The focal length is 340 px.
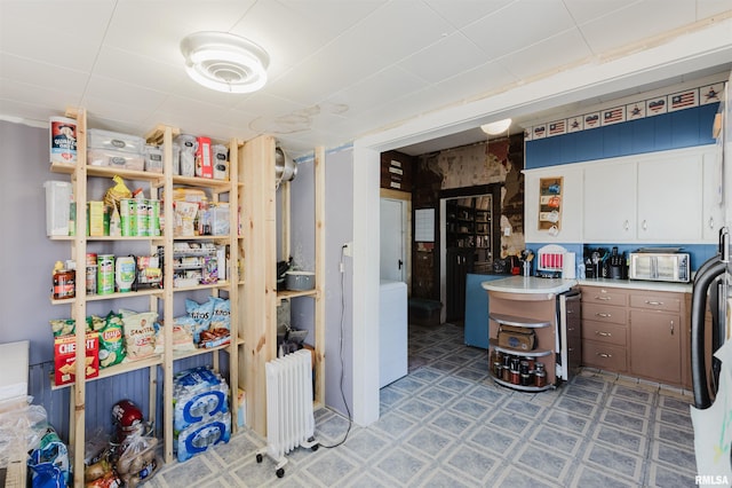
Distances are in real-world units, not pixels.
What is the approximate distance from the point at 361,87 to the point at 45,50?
4.30 ft

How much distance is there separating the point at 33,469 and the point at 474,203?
6301mm

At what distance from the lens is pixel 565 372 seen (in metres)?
3.18

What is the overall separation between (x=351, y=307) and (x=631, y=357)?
277 cm

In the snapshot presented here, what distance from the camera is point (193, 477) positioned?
6.84 feet

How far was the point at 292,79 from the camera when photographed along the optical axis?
5.37ft

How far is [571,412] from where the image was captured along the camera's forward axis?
2.74 metres

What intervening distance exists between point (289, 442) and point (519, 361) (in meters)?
2.14

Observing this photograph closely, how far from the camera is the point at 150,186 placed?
8.25ft

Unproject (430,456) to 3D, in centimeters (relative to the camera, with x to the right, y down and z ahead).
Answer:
(42, 139, 223)

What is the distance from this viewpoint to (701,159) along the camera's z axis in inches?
122

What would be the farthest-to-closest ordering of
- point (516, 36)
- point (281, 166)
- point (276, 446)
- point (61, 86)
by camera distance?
point (281, 166) > point (276, 446) > point (61, 86) > point (516, 36)

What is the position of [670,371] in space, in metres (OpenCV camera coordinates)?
(2.73, 1.14, 3.07)

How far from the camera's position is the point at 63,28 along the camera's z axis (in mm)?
1215

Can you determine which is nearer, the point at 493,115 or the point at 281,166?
the point at 493,115

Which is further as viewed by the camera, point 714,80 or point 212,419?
point 714,80

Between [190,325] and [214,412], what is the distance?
2.09 ft

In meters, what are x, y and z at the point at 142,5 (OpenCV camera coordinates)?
(-0.72, -0.77, 1.10)

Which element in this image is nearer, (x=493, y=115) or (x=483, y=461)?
(x=493, y=115)

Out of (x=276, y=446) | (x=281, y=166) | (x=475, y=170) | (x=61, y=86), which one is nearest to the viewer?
(x=61, y=86)

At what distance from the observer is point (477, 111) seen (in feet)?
6.13

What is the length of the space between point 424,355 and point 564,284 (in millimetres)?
1727

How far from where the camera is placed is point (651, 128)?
336 centimetres
